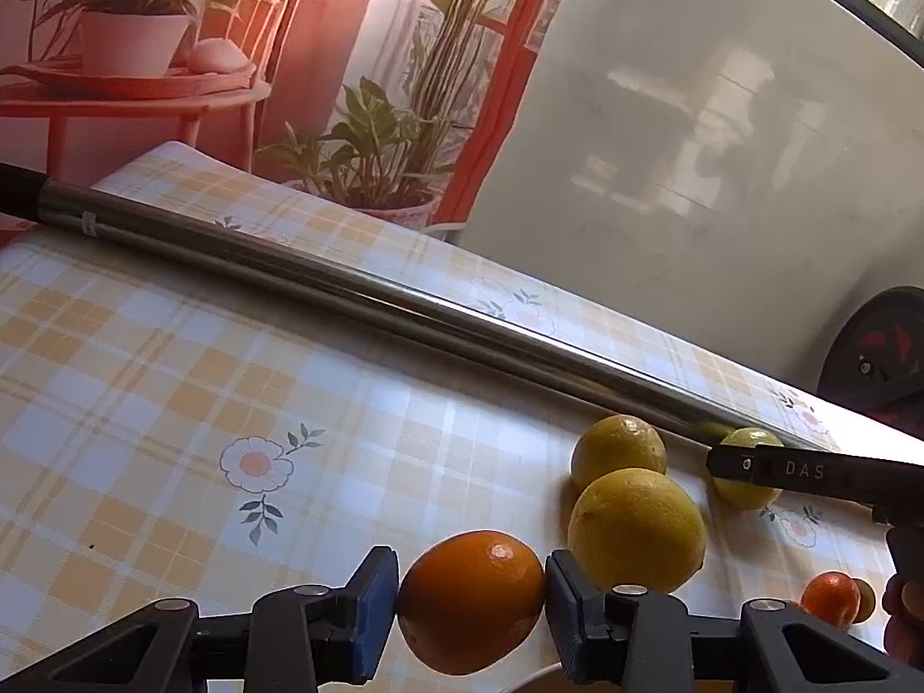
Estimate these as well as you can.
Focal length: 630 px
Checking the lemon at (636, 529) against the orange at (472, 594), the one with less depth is the orange.
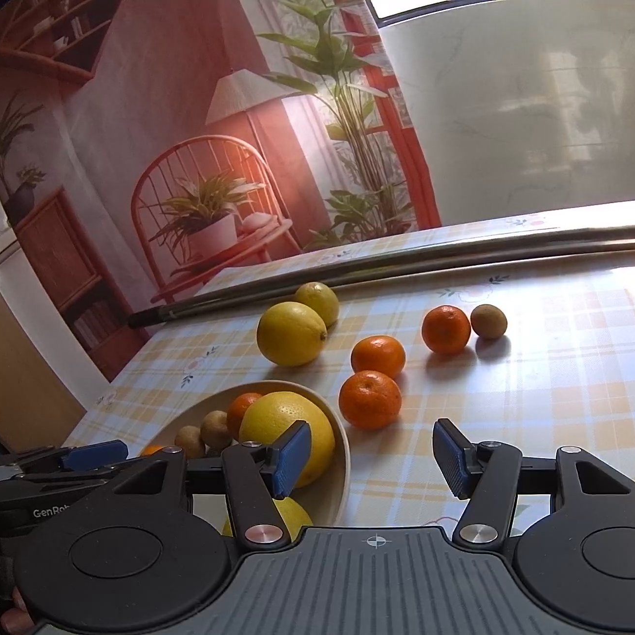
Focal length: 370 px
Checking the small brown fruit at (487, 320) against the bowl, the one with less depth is the bowl.
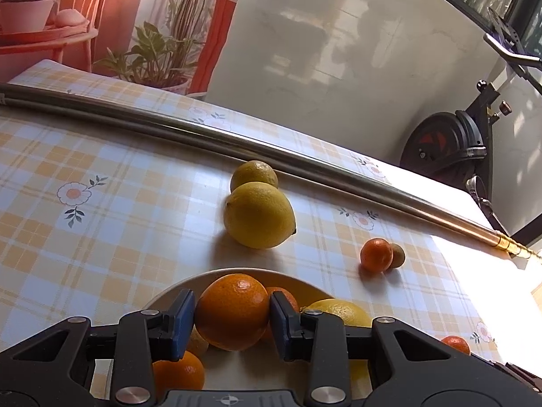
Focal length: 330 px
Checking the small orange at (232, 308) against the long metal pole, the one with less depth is the small orange.
